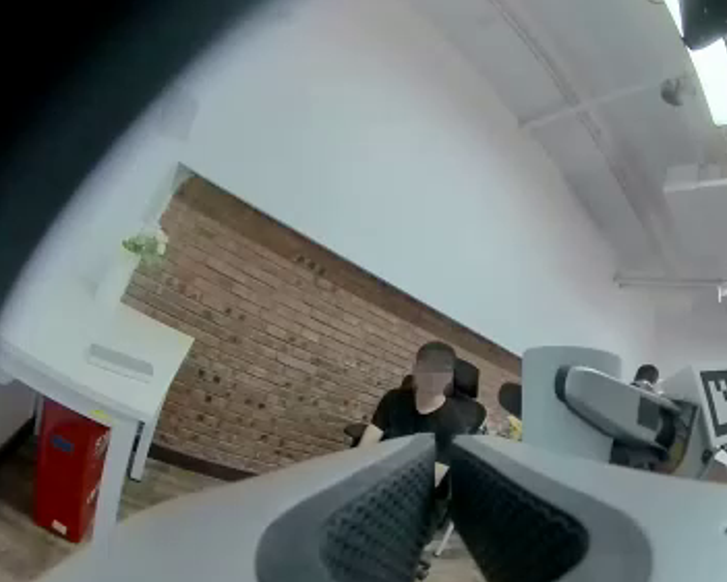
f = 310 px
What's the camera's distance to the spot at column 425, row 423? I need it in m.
It's roughly 1.294 meters from the lens.
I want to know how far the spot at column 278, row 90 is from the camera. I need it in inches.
That's 54.1 inches.
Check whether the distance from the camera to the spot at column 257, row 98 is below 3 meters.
yes
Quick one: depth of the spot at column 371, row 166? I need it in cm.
The camera is 159.0 centimeters from the spot at column 371, row 166.
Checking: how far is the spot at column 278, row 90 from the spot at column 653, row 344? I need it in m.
I'd say 4.960 meters.
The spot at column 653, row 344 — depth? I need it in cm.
Roughly 307.0 centimeters from the viewpoint.
